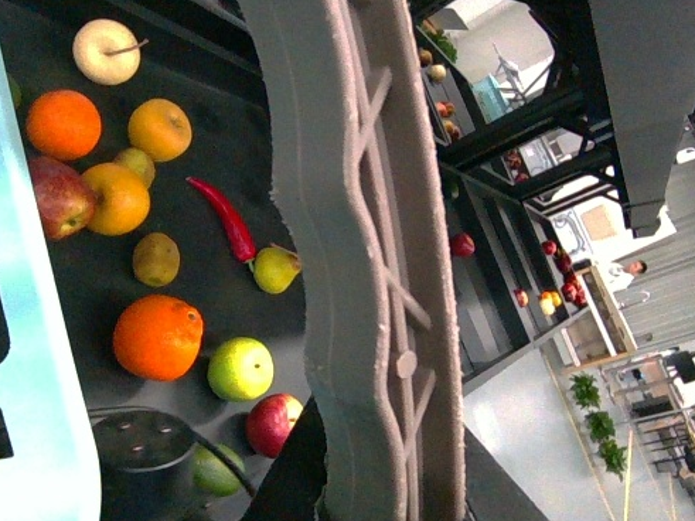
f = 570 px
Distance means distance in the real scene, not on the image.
the spot at (364,89) distance from the spot at (231,265): 775 mm.
the spot at (440,494) distance from the spot at (54,435): 183 mm.
the spot at (340,296) distance from the spot at (6,490): 214 mm.
